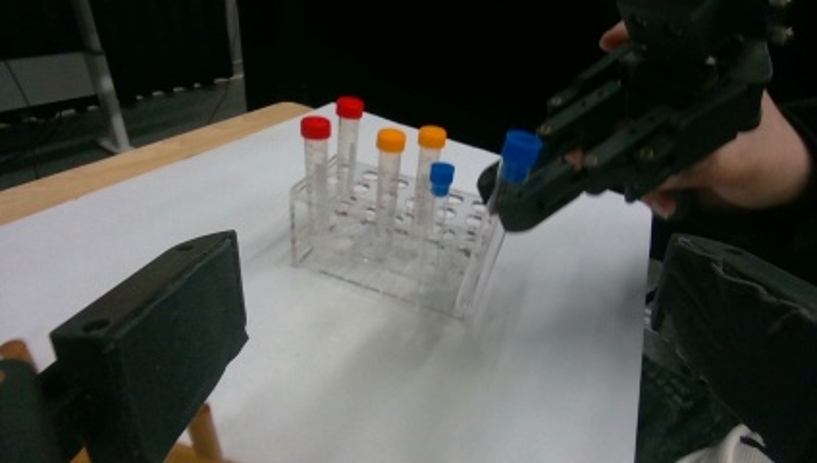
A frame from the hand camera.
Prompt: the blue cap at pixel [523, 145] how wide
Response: 0.016 m

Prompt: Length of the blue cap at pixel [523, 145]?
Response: 0.024 m

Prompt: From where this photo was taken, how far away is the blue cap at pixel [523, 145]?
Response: 0.185 m

